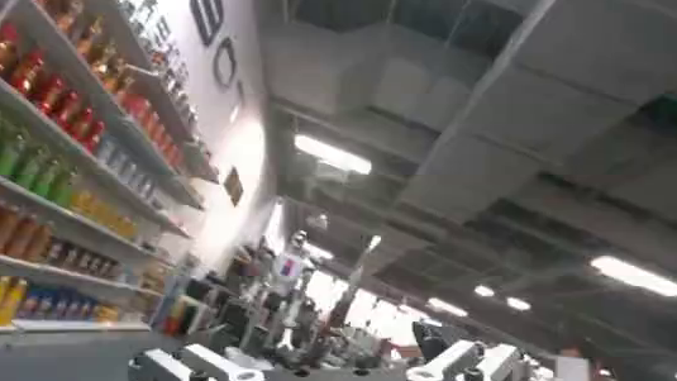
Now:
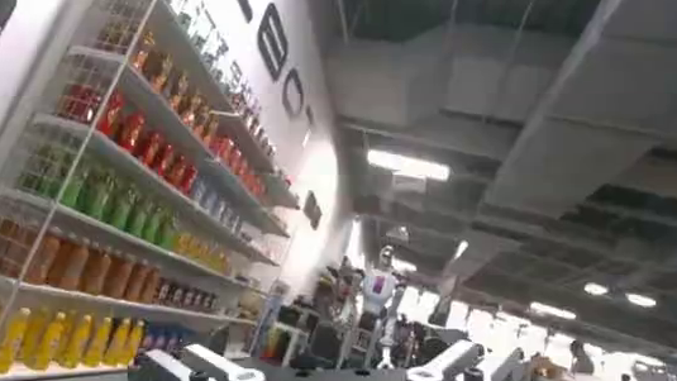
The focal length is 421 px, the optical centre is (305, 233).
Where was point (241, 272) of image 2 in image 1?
[147, 241]
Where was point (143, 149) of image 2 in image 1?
[40, 94]
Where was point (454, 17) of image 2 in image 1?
[392, 16]
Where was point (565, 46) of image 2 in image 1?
[484, 65]
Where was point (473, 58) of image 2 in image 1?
[404, 61]
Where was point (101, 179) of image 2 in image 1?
out of view
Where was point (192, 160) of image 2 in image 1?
[101, 114]
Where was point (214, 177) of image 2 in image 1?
[125, 137]
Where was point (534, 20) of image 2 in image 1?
[460, 38]
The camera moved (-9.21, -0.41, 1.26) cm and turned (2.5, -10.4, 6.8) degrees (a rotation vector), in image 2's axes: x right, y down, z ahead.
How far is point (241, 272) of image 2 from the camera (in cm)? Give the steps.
Same point in image 1: (147, 241)
Lens distortion: small
Without the rotation = (147, 241) rotated by (-2.5, 10.4, -6.8) degrees = (232, 272)
Shift in x = 232 - 241 = -9 px, too small to triangulate
Estimated depth: about 457.1 cm
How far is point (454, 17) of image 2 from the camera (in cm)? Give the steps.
Same point in image 1: (392, 16)
Lens distortion: small
Without the rotation = (392, 16) rotated by (-2.5, 10.4, -6.8) degrees = (446, 15)
Shift in x = 446 - 454 = -8 px, too small to triangulate
Estimated depth: about 401.1 cm
